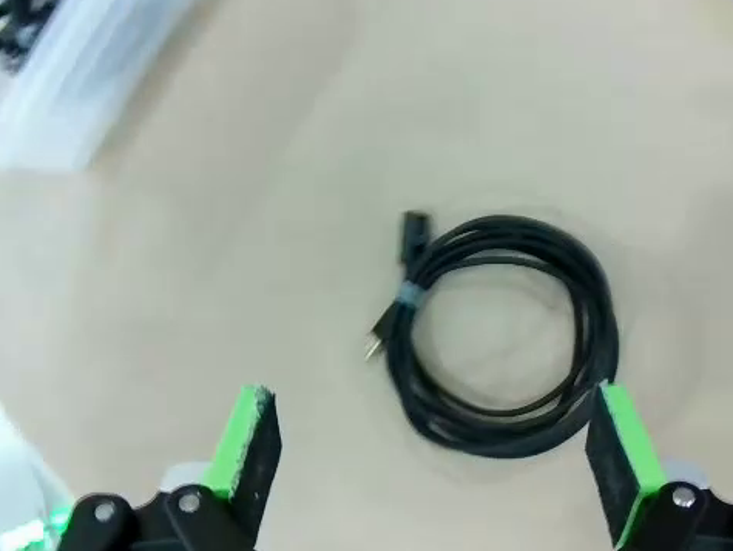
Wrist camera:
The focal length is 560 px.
Q1. Where along the depth axis is the spot at pixel (x=351, y=445), counting from the camera?
Options: 73.0 cm | 34.4 cm
A1. 34.4 cm

Q2. Distance of the spot at pixel (x=304, y=6) from the lens?
Options: 20.0 cm | 37.3 cm | 10.8 cm
A2. 37.3 cm

Q3. What distance is the spot at pixel (x=303, y=297) from the camera at?
Options: 7.1 cm | 20.9 cm | 12.2 cm | 35.9 cm
A3. 35.9 cm

Q4. Depth of the spot at pixel (x=678, y=517) from the viewer?
Options: 4.7 cm | 18.2 cm | 9.3 cm | 2.4 cm
A4. 9.3 cm

Q5. Who's farther from the camera here, the spot at pixel (x=638, y=327) or the spot at pixel (x=284, y=182)?
Options: the spot at pixel (x=638, y=327) | the spot at pixel (x=284, y=182)
A5. the spot at pixel (x=284, y=182)

Q6. how far away is the spot at pixel (x=239, y=519) from the camera in this shot
Options: 11.7 cm | 6.5 cm
A6. 11.7 cm

Q7. Find the real distance, not the image one, between the spot at pixel (x=284, y=182) and the spot at pixel (x=304, y=6).
Options: 13.2 cm | 24.8 cm | 46.7 cm
A7. 13.2 cm

